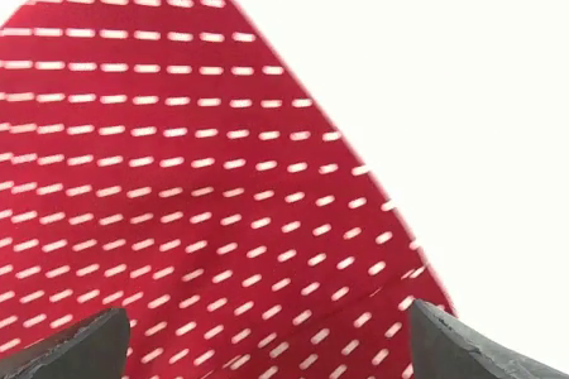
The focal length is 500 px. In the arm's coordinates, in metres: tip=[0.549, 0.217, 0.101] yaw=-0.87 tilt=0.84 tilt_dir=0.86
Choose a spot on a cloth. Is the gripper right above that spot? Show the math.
Cloth: at (125, 153)
Where the gripper would land: (293, 293)
Error right in the picture ≈ -0.062 m
Error up in the picture ≈ 0.055 m
Picture right, in the arm's axes = (cos(yaw), sin(yaw)) = (cos(-0.87), sin(-0.87)) = (0.645, -0.764)
Picture up, in the arm's axes = (-sin(yaw), cos(yaw)) = (0.764, 0.645)
Move = error right × picture right + error up × picture up = -0.062 × (0.645, -0.764) + 0.055 × (0.764, 0.645) = (0.002, 0.083) m
Goal = tip + move = (0.549, 0.217) + (0.002, 0.083) = (0.551, 0.300) m
Distance to move = √(0.002² + 0.083²) = 0.083 m
Lined up (within 0.02 m)? 0.083 ≥ 0.02, so no
